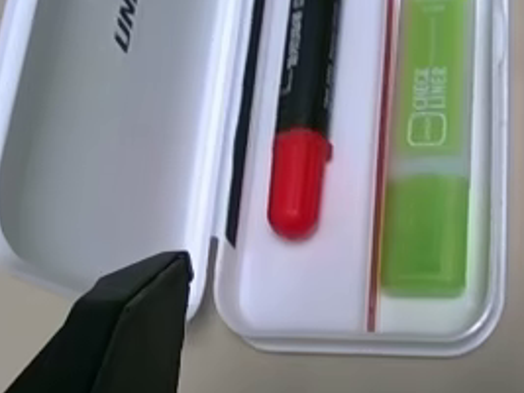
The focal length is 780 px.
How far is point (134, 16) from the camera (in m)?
0.224
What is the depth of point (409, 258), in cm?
23.2
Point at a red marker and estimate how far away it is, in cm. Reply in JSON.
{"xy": [303, 148], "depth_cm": 24.6}
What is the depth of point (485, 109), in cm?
25.1
